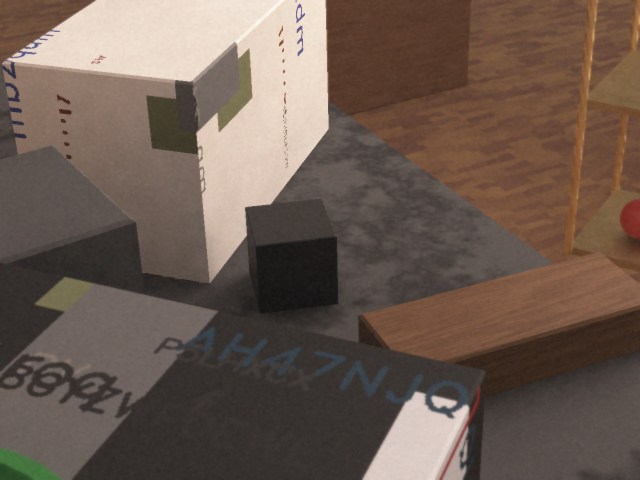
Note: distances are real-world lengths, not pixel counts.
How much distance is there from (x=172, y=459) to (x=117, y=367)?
0.031m

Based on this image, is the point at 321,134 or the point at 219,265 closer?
the point at 219,265

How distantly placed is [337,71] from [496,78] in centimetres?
45.6

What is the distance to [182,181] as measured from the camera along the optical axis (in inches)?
14.69

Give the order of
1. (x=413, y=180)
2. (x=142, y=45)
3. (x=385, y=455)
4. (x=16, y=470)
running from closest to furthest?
(x=16, y=470) < (x=385, y=455) < (x=142, y=45) < (x=413, y=180)

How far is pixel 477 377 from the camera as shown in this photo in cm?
22.3

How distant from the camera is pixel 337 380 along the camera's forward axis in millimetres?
224

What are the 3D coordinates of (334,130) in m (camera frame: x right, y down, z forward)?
(0.006, -0.048, 0.496)

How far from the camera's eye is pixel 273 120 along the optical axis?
1.404 ft

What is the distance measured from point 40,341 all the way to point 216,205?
154 millimetres

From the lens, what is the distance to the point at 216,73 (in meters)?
0.370

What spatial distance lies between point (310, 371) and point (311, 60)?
9.98 inches

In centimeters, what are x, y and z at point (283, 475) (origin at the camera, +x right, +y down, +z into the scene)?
(-0.6, 4.1, 20.1)

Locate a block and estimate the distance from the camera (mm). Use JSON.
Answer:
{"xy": [292, 255], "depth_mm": 366}

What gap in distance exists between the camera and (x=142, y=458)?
206mm

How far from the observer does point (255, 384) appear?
0.223m

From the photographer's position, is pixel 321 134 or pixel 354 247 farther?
pixel 321 134

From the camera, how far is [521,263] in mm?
398
